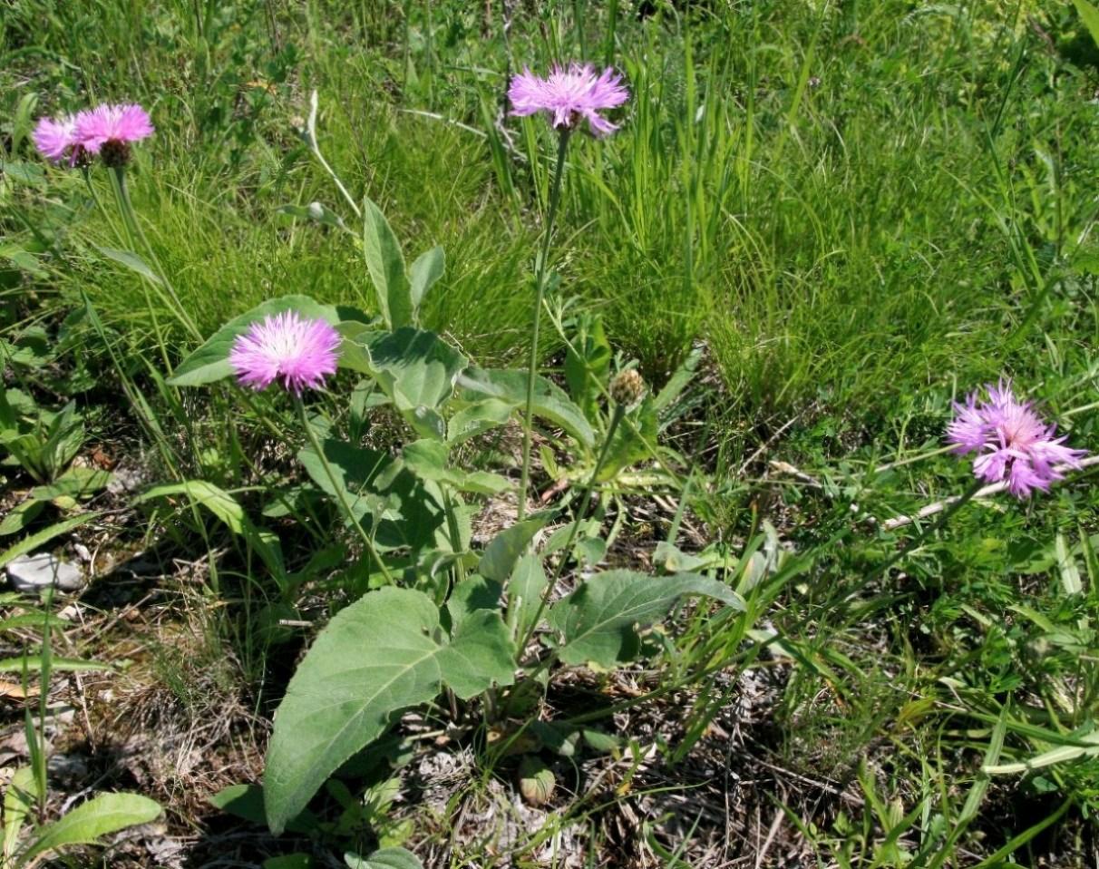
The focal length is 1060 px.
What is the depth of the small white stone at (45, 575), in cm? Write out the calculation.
Endpoints: (6, 573), (81, 571)
Physical size: about 4.0 cm
Size in the image = sqrt((81 - 6)^2 + (573 - 571)^2) = 75 px
Distance = focal length * physical size / size in the image = 1060 * 4.0 / 75 = 56.5 cm
